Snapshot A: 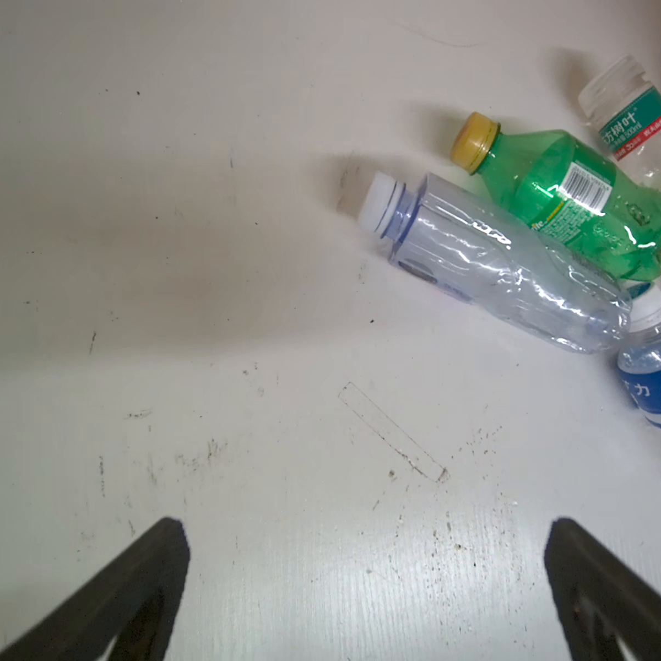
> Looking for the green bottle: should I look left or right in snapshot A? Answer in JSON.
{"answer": "right"}
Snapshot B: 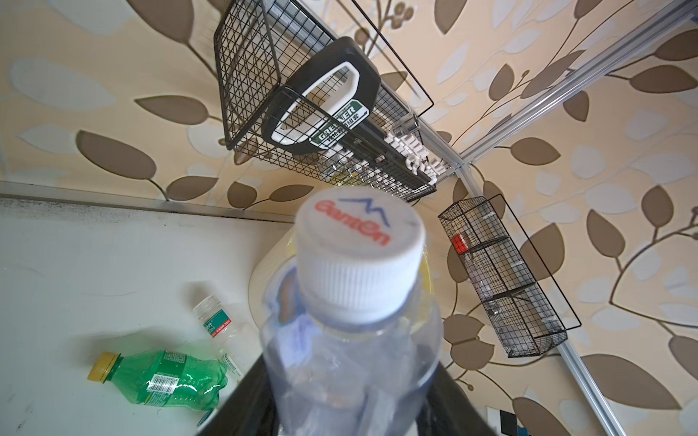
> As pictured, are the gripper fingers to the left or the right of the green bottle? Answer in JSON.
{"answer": "right"}
